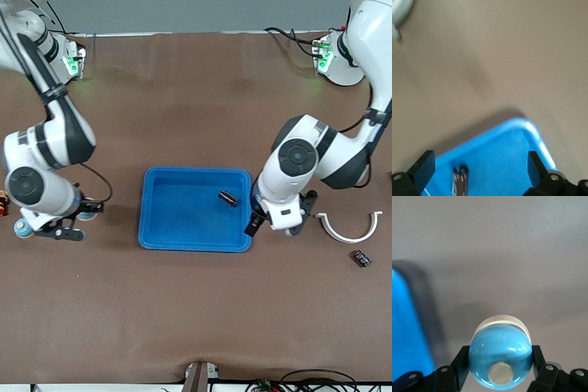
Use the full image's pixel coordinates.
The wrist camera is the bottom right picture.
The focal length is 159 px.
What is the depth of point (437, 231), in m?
0.218
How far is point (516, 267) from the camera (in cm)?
23.9
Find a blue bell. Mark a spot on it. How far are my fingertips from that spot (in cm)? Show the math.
Where the fingertips would meet: at (501, 352), depth ≈ 16.4 cm
Blue bell: at (500, 357), depth ≈ 12.3 cm
Forward = object depth - fingertip depth = 12.3 - 16.4 = -4.1 cm
Right of the fingertips ≈ 0.2 cm
Down from the fingertips ≈ -1.1 cm
Total distance = √(forward² + right² + down²) = √((-4.1)² + 0.2² + (-1.1)²) = 4.2 cm
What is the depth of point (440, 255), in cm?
22.8
